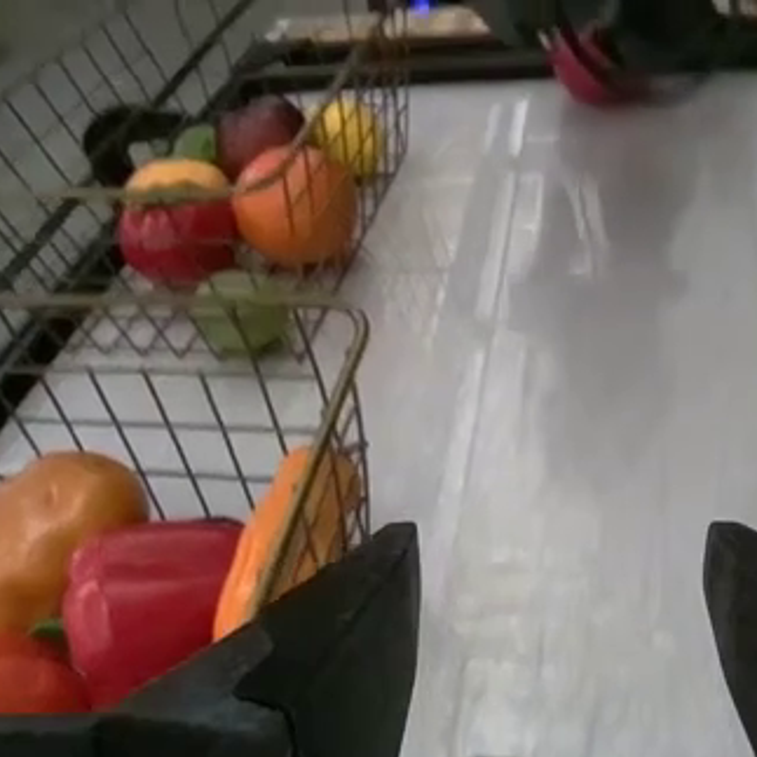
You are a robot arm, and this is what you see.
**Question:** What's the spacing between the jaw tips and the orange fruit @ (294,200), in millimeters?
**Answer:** roughly 391 mm

